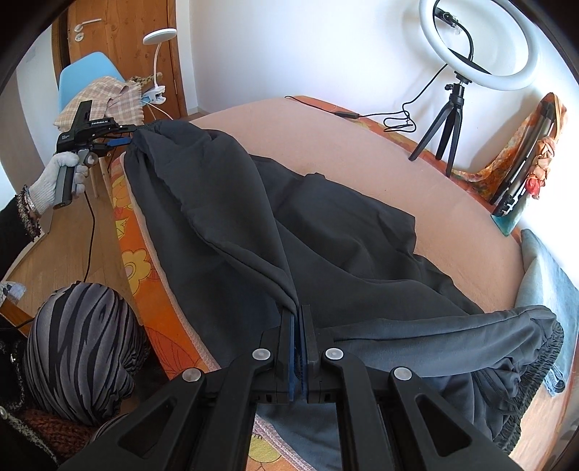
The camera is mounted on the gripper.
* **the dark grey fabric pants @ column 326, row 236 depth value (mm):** 243
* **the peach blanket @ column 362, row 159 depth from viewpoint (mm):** 377
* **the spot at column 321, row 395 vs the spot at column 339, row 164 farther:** spot at column 339, row 164
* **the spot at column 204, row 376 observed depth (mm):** 64
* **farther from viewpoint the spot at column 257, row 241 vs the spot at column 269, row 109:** spot at column 269, row 109
